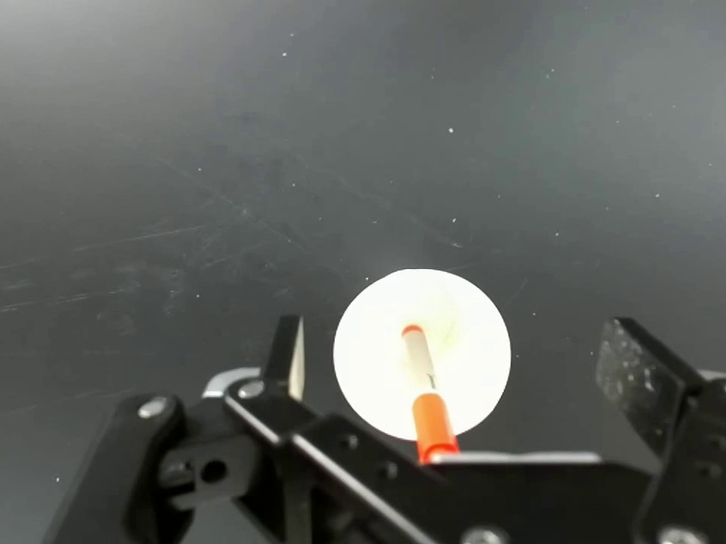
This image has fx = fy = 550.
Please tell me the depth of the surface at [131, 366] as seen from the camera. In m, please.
around 0.400m
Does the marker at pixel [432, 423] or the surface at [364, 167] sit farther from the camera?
the surface at [364, 167]
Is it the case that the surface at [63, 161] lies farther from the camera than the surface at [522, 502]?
yes
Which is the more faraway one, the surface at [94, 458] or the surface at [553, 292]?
the surface at [553, 292]
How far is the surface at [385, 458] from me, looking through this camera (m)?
around 0.088m
